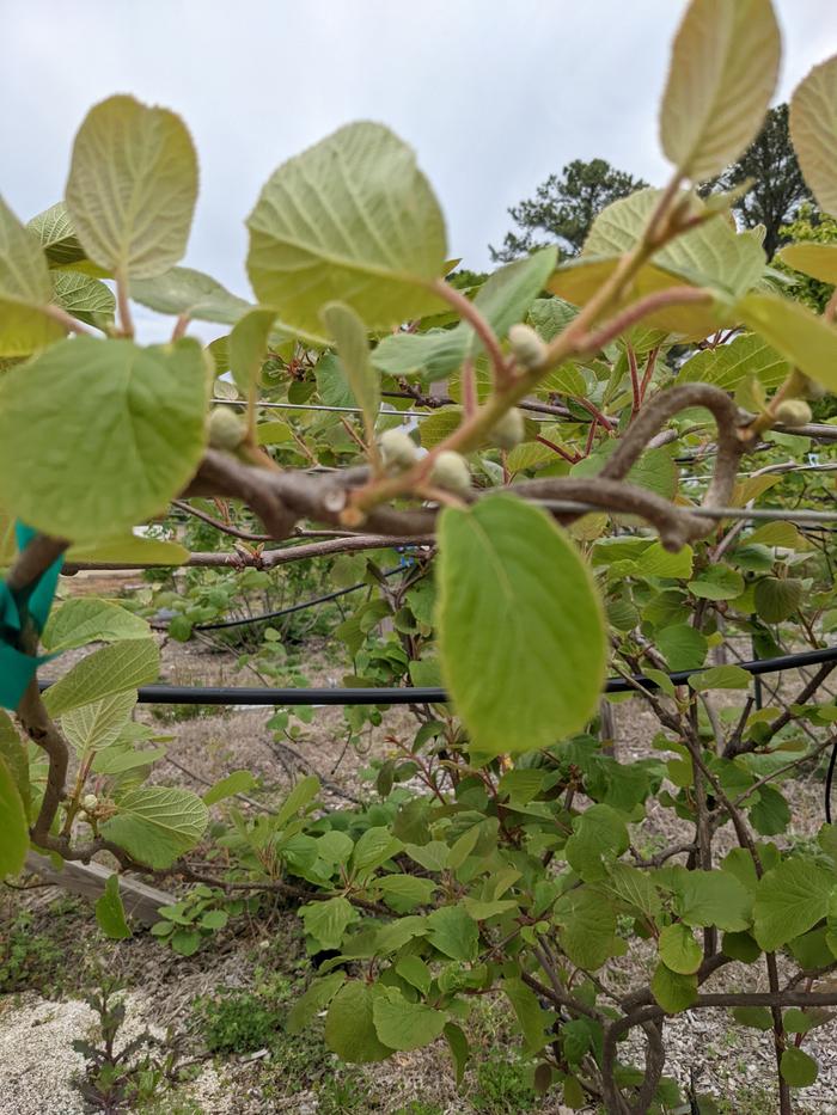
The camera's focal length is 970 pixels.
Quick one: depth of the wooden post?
1.95 metres.

